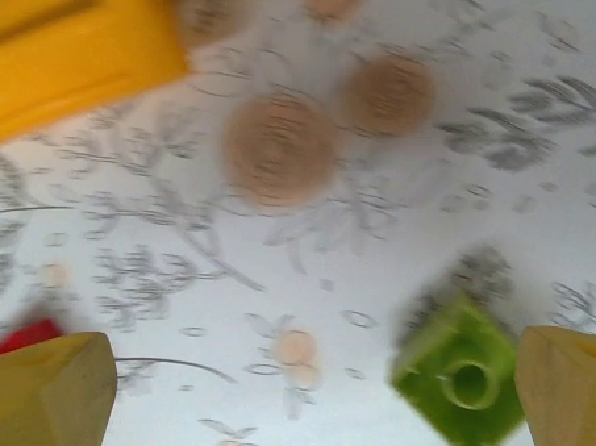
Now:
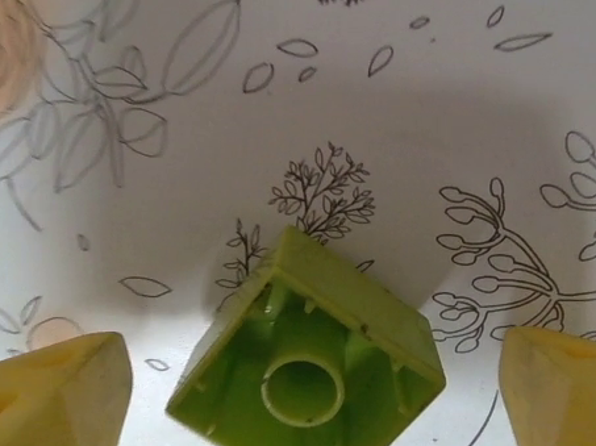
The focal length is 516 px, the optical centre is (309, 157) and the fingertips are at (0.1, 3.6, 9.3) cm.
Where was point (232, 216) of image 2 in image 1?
[422, 282]
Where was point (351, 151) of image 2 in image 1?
[502, 254]
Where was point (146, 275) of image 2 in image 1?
[364, 312]
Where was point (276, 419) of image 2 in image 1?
[451, 401]
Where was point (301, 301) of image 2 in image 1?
[477, 326]
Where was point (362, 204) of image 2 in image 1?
[504, 287]
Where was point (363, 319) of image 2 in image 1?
[509, 346]
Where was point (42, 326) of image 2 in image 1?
[289, 336]
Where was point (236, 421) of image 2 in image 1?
[427, 399]
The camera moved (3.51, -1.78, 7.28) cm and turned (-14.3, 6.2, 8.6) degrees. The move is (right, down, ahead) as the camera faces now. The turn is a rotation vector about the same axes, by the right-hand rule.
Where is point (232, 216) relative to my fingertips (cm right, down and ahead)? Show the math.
In image 1: (422, 282)
Lens distortion: small
Corrected for the turn = (422, 282) rotated by (14.3, -6.2, -8.6) degrees = (370, 137)
Shift in x = 370 - 232 = 138 px
Pixels from centre = 370 - 309 = 61 px
Depth = (focal length · move right - pixels from centre · move ahead) / shift = (516 · 3.51 - 61 · 7.28) / 138 = (1811.16 - 444.08) / 138 = 1367.08 / 138 = 9.9 cm
Right of the camera = (x - centre x) · depth / focal length = (232 - 309) · 9.9 / 516 = -1.5 cm
Down from the camera = (y - centre y) · depth / focal length = (216 - 157) · 9.9 / 516 = 1.1 cm
Offset = (right, down, depth) - fingertips = (-1.5, 1.1, 9.9) - (0.1, 3.6, 9.3) = (-1.6, -2.5, 0.6) cm
Would closing now pinch that exact spot? no
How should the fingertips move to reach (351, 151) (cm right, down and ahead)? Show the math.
In image 1: (502, 254)
Lens distortion: small
Corrected for the turn = (502, 254) rotated by (14.3, -6.2, -8.6) degrees = (441, 99)
Shift in x = 441 - 351 = 90 px
Pixels from centre = 441 - 309 = 132 px
Depth = (focal length · move right - pixels from centre · move ahead) / shift = (516 · 3.51 - 132 · 7.28) / 90 = (1811.16 - 960.96) / 90 = 850.2 / 90 = 9.4 cm
Right of the camera = (x - centre x) · depth / focal length = (351 - 309) · 9.4 / 516 = 0.8 cm
Down from the camera = (y - centre y) · depth / focal length = (151 - 157) · 9.4 / 516 = -0.1 cm
Offset = (right, down, depth) - fingertips = (0.8, -0.1, 9.4) - (0.1, 3.6, 9.3) = (0.7, -3.7, 0.1) cm
Would closing now pinch that exact spot? no
